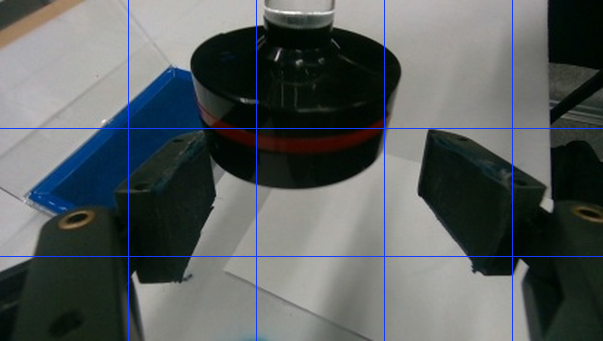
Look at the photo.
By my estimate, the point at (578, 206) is 6.7 cm from the camera.
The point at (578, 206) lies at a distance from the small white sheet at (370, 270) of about 9.9 cm.
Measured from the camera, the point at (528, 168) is 18.1 cm away.
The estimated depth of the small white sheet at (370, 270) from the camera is 15.2 cm.
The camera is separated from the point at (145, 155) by 19.2 cm.
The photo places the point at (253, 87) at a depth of 6.7 cm.
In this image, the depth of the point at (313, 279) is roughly 15.2 cm.
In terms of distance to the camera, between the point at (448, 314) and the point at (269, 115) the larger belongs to the point at (448, 314).
